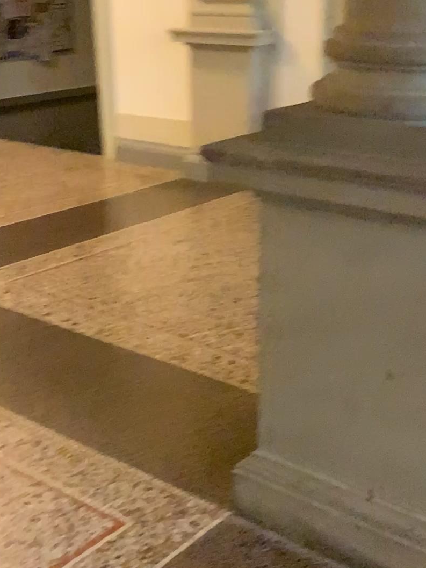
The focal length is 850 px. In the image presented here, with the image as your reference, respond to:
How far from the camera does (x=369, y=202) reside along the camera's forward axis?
1533 millimetres

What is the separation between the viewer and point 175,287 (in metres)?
3.63

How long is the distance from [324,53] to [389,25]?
0.15 metres

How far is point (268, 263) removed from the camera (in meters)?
1.80

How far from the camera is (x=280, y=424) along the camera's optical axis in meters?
1.92

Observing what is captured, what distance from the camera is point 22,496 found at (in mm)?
2157

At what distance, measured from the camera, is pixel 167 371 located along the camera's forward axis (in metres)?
2.83

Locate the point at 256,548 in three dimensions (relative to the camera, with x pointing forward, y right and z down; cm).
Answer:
(195, 10, 62)

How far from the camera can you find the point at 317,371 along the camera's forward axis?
182 centimetres

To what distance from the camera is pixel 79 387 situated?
2.72 meters

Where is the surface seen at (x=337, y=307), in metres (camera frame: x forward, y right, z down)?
(1.74, 0.25, 0.05)

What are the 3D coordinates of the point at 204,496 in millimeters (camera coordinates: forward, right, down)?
(2158, -23, 545)

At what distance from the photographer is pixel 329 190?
1561 millimetres

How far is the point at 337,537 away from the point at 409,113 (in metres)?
0.91
